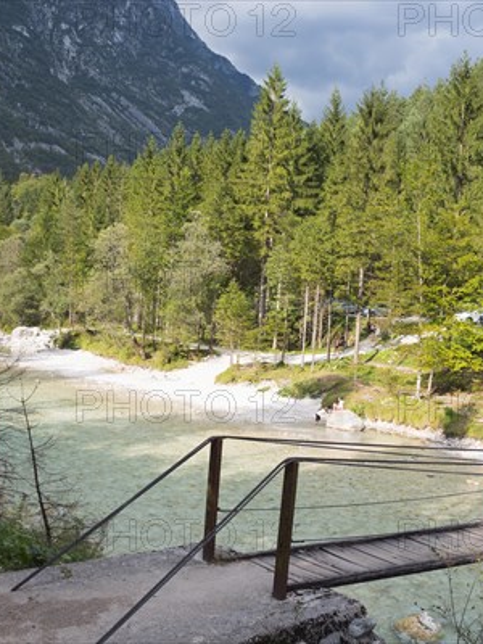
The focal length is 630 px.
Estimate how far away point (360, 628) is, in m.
5.492
